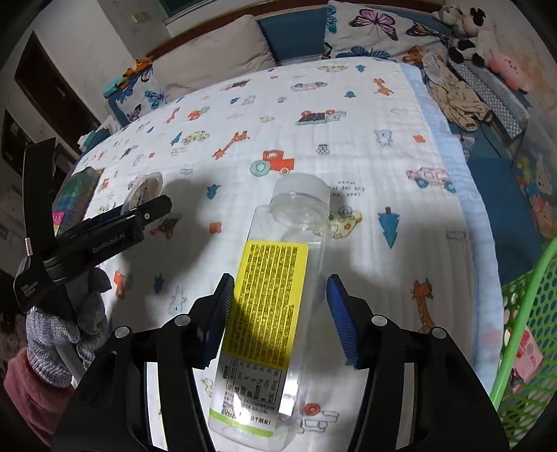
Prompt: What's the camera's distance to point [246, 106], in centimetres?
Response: 27.7

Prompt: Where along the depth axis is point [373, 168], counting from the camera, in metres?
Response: 0.174

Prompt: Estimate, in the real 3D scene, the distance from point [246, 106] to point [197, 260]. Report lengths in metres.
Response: 0.228

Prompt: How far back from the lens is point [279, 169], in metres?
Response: 0.201

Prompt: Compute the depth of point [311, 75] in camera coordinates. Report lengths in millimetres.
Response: 282

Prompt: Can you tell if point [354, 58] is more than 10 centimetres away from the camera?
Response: Yes

